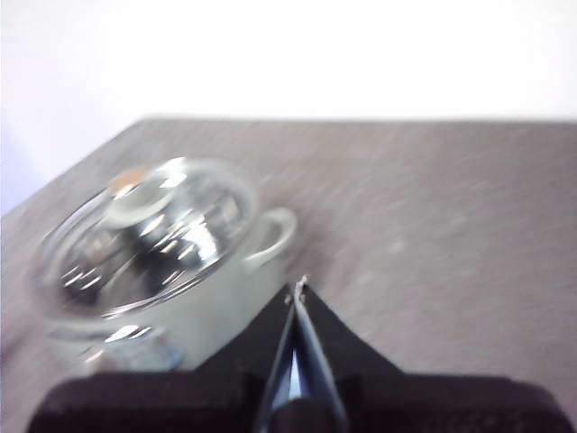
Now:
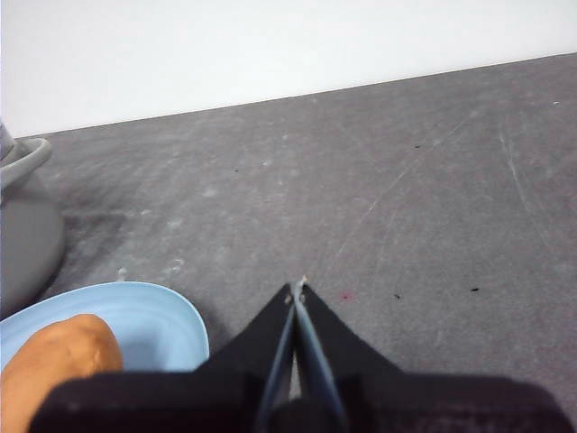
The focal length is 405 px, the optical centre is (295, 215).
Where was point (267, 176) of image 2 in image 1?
[456, 240]
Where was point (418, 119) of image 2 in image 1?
out of view
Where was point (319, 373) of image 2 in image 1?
on the gripper
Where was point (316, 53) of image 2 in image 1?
[531, 84]
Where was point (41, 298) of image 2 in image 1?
hidden
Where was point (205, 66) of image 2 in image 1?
[404, 82]
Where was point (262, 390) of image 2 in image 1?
on the gripper
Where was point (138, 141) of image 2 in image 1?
[330, 152]
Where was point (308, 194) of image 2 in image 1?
[499, 280]
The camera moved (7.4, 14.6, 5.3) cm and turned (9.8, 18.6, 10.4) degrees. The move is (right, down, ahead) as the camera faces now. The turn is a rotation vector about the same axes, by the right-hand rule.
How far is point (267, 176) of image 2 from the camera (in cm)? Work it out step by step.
Match in image 1: (456, 240)
Lens distortion: small
Corrected for the turn = (456, 240) rotated by (-9.8, -18.6, -10.4) degrees = (327, 290)
Disparity in y = 290 - 176 = 114 px
Pixels from centre = 290 - 215 = 75 px
Depth = (focal length * move down - pixels from centre * move ahead) / disparity = (405 * 14.6 - 75 * 5.3) / 114 = (5913 - 397.5) / 114 = 5515.5 / 114 = 48.4 cm
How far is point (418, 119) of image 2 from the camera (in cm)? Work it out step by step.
Match in image 1: out of view, so can't triangulate
Depth: about 54.5 cm
